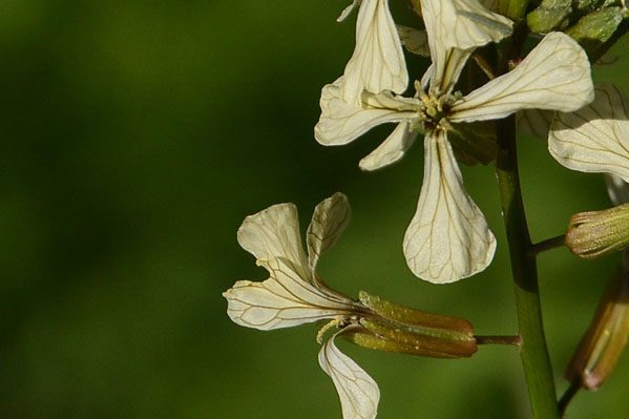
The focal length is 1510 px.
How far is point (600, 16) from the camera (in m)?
0.126
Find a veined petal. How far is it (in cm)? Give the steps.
Position in the image: (446, 222)
Opposite edges: (436, 131), (452, 280)
Apparent size = sqrt((452 - 436)**2 + (280 - 131)**2) = 150 px
Actual size ~ 1.2 cm
Distance from the camera = focal length * actual size / apparent size = 1510 * 1.2 / 150 = 12.1 cm
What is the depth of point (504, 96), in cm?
12.3
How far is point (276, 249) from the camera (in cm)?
13.7
